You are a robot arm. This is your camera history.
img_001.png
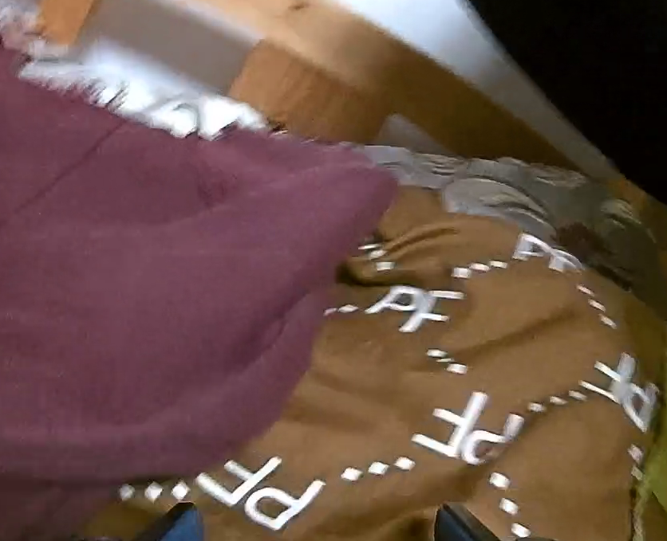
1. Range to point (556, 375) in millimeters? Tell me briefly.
About 215 millimetres.
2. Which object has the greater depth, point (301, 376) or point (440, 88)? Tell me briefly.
Point (440, 88) lies farther out.
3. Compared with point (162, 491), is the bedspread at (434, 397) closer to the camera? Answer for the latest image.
Nope.
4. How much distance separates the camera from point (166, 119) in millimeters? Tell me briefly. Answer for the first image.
Depth: 392 millimetres.
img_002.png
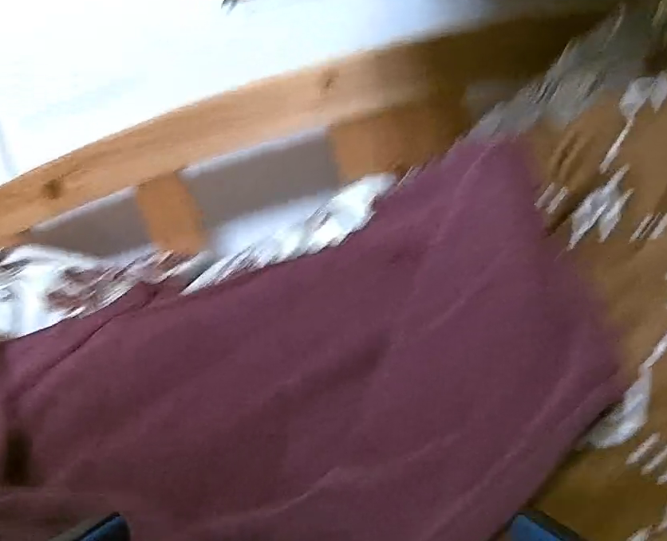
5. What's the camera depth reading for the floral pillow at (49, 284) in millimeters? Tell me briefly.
Maybe 535 millimetres.
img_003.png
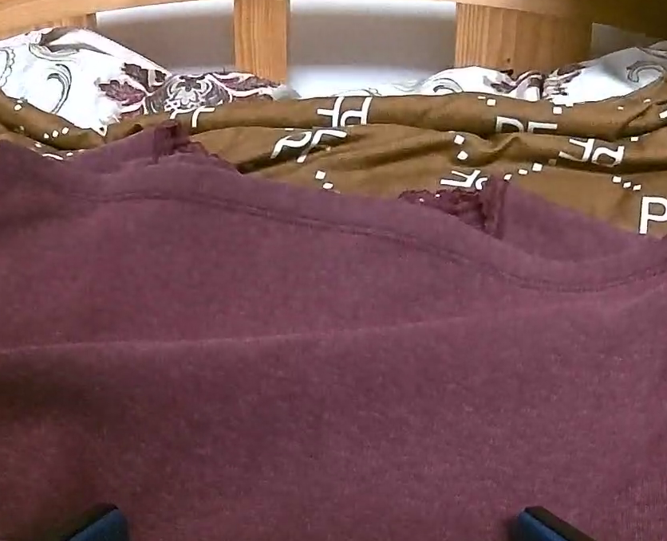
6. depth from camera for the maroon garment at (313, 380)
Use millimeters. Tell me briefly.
173 millimetres, roughly.
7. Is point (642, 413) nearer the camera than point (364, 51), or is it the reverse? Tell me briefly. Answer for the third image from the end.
Point (642, 413) is closest.
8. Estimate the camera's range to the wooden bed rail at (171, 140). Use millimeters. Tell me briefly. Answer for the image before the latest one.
Its depth is about 518 millimetres.
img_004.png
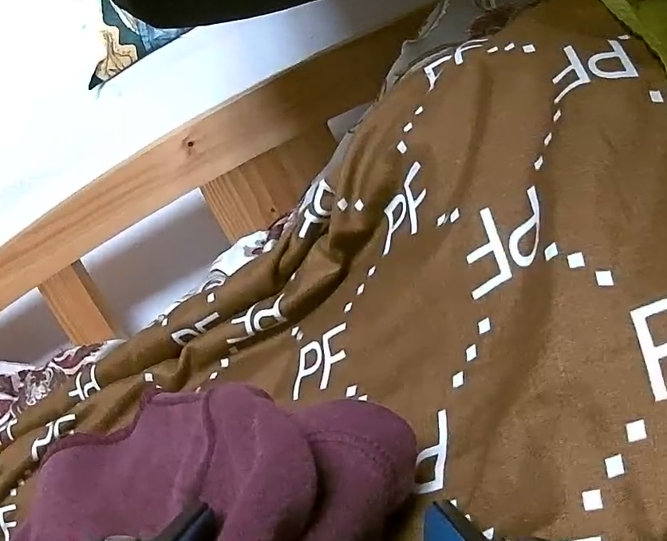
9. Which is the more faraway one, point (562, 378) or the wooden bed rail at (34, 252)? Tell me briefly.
It would be the wooden bed rail at (34, 252).
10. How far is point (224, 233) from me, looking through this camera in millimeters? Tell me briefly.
The camera is 503 millimetres from point (224, 233).
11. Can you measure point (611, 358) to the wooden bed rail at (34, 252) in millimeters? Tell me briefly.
It comes to 517 millimetres.
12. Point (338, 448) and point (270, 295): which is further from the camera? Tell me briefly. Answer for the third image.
Point (270, 295) is the farther one.
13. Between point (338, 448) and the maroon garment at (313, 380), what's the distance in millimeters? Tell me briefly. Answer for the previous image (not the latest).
Around 22 millimetres.
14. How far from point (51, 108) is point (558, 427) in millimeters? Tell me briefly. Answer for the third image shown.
roughly 447 millimetres
